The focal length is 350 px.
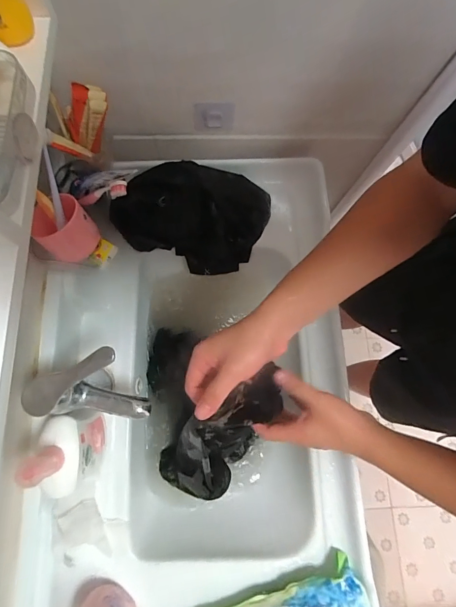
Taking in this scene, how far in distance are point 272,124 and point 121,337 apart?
18.37 inches

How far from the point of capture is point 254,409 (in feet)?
1.519

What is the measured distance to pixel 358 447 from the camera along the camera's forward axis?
432 mm

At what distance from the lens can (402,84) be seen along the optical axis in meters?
0.504

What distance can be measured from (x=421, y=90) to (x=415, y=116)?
7.2cm

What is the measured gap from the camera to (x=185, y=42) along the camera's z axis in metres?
0.401

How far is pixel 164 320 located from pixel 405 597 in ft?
4.249

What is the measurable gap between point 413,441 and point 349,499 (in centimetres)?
20.2

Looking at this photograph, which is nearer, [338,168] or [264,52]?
[264,52]

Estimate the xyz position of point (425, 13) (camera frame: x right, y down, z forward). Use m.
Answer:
(0.239, -0.356, 0.402)

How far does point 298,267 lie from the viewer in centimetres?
40.3

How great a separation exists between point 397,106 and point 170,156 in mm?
400

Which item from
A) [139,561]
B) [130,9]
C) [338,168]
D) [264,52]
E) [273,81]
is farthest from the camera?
[338,168]

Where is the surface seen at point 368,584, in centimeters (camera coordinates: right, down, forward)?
(19.0, 37.9, 52.7)

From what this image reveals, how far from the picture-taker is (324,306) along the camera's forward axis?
1.335 feet

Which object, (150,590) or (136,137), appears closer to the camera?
(150,590)

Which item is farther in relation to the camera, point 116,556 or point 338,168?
point 338,168

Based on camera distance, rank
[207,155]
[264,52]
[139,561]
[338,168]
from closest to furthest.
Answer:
1. [264,52]
2. [139,561]
3. [207,155]
4. [338,168]

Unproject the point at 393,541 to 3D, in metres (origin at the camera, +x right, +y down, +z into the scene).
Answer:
(0.559, 0.799, 1.307)

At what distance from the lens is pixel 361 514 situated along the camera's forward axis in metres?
0.561

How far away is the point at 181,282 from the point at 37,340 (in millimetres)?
270

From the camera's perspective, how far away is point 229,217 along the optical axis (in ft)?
1.926

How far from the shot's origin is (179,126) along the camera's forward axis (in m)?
0.572
